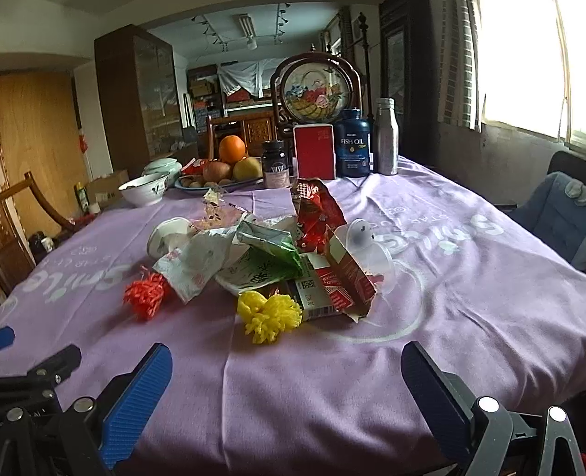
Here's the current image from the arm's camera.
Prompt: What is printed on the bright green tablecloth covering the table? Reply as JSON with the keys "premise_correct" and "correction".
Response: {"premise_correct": false, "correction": "The tablecloth is light purple, not bright green."}

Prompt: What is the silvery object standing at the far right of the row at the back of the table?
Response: A metal bottle.

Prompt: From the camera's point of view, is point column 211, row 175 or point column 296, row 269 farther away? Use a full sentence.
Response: Of the pair point column 296, row 269 and point column 211, row 175, the one farther out is point column 211, row 175.

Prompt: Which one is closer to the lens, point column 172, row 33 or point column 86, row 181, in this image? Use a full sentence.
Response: Measured from the camera, the closer of point column 172, row 33 and point column 86, row 181 is point column 86, row 181.

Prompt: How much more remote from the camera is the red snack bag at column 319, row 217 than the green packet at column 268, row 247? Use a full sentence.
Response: The depth gap between the green packet at column 268, row 247 and the farther red snack bag at column 319, row 217 is 8.0 cm.

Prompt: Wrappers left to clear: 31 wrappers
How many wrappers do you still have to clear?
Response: I still have 31 wrappers to clear.

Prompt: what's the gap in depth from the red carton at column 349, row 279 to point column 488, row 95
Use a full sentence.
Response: Point column 488, row 95 is more remote from the camera than the red carton at column 349, row 279 by 79.4 cm.

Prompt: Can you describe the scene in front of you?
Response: I'm looking at a table covered with a cloth, with a pile of crumpled packets and wrappers in the middle. Fruit, bowls, jars and bottles stand towards the back of the table. Behind it are wooden furniture and a bright window on the right, and my blue-padded gripper fingers show at the bottom of the view.

